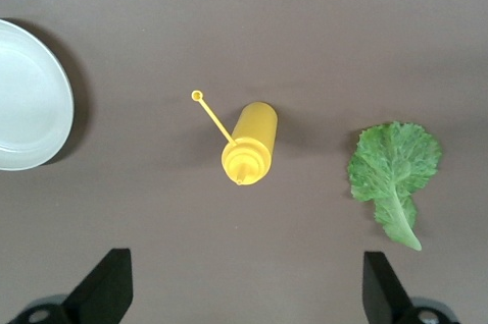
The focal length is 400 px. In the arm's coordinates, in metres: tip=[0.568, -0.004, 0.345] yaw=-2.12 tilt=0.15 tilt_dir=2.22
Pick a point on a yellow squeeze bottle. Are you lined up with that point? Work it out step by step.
Yellow squeeze bottle: pixel (250, 141)
Going straight down, the gripper lands at: (280, 95)
Error right in the picture: about -0.023 m
Error up in the picture: about -0.016 m
Picture right, in the arm's axes = (cos(yaw), sin(yaw)) = (cos(-2.12), sin(-2.12)) = (-0.522, -0.853)
Picture up, in the arm's axes = (-sin(yaw), cos(yaw)) = (0.853, -0.522)
Move = error right * picture right + error up * picture up = -0.023 * (-0.522, -0.853) + (-0.016) * (0.853, -0.522) = (-0.002, 0.028) m
Goal = tip + move = (0.568, -0.004) + (-0.002, 0.028) = (0.566, 0.024) m
Distance to move = sqrt((-0.002)^2 + 0.028^2) = 0.028 m
Lined up (within 0.02 m)? 0.028 >= 0.02, so no
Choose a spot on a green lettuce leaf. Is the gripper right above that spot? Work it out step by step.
Green lettuce leaf: pixel (392, 171)
Going straight down, the gripper lands at: (280, 95)
Error right in the picture: about 0.141 m
Error up in the picture: about -0.096 m
Picture right, in the arm's axes = (cos(yaw), sin(yaw)) = (cos(-2.12), sin(-2.12)) = (-0.522, -0.853)
Picture up, in the arm's axes = (-sin(yaw), cos(yaw)) = (0.853, -0.522)
Move = error right * picture right + error up * picture up = 0.141 * (-0.522, -0.853) + (-0.096) * (0.853, -0.522) = (-0.155, -0.070) m
Goal = tip + move = (0.568, -0.004) + (-0.155, -0.070) = (0.413, -0.074) m
Distance to move = sqrt((-0.155)^2 + (-0.070)^2) = 0.170 m
Lined up (within 0.02 m)? 0.170 >= 0.02, so no
